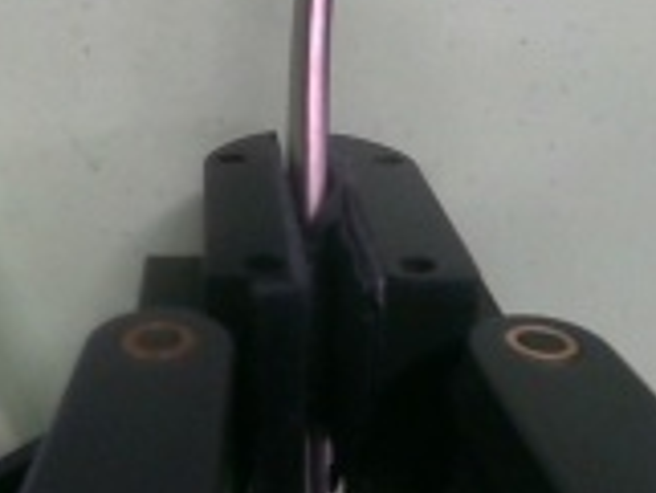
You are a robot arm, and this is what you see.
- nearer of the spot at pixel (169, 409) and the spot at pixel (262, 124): The spot at pixel (169, 409)
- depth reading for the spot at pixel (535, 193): 0.120m
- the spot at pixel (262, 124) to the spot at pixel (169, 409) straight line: 0.049m
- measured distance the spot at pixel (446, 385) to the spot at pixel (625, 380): 0.016m
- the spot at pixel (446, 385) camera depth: 0.084m
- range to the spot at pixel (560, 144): 0.121m
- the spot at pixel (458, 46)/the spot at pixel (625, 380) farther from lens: The spot at pixel (458, 46)
